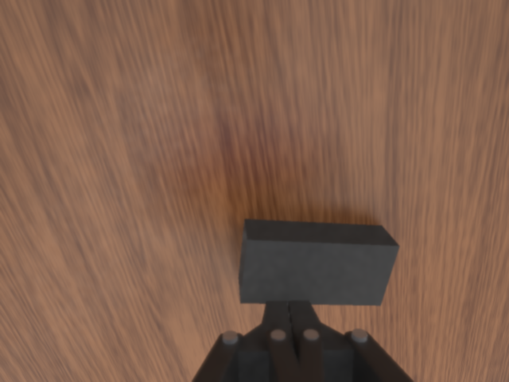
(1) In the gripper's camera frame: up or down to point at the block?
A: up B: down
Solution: A: up
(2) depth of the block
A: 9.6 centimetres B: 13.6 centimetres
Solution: B: 13.6 centimetres
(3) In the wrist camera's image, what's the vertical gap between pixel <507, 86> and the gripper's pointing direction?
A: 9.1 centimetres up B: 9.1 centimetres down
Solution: A: 9.1 centimetres up
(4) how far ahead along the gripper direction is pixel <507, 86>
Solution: 2.2 centimetres
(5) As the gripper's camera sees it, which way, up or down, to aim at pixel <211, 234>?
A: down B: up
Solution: B: up
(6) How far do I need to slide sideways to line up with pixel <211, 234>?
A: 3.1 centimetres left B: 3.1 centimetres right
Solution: A: 3.1 centimetres left
